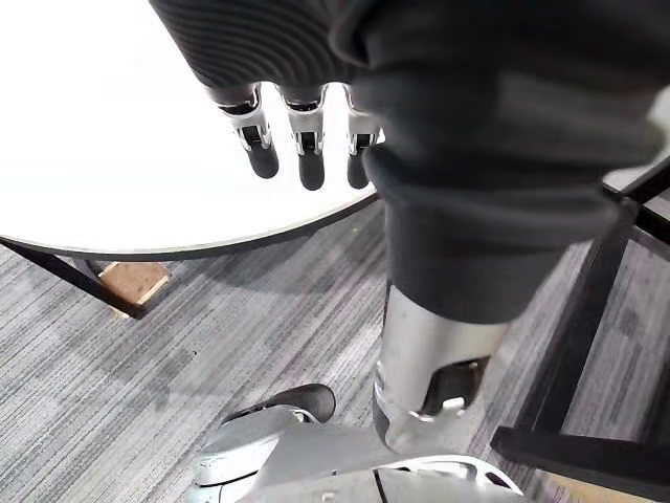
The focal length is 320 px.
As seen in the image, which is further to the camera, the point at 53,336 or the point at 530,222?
the point at 53,336

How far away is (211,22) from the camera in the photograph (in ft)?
0.22

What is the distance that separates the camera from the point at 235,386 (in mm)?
586

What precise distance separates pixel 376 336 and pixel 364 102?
599 mm

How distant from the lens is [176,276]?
0.67 metres

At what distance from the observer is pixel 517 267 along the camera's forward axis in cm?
6.4

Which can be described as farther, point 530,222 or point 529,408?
point 529,408

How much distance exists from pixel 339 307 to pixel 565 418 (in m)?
0.48

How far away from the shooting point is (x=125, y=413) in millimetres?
564

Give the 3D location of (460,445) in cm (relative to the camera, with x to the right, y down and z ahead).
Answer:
(21.2, 33.6, 57.9)

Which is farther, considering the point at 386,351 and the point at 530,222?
the point at 386,351

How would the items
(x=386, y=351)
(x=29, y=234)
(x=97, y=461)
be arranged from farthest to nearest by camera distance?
(x=97, y=461), (x=29, y=234), (x=386, y=351)

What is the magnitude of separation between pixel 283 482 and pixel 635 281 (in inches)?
36.51

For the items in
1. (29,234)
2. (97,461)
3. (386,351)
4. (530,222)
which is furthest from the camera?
(97,461)

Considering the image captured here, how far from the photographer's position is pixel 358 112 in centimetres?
12.3

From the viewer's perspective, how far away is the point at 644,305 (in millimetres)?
719

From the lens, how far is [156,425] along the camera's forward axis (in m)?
0.56

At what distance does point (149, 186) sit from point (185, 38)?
252 mm

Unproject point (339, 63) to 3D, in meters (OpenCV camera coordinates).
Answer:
(-0.001, -0.044, 0.071)

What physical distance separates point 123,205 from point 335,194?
0.613 ft

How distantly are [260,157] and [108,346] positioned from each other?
0.65 m

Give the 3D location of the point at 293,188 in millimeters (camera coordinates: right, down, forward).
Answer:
(-48, -70, 303)

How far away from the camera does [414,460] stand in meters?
0.14
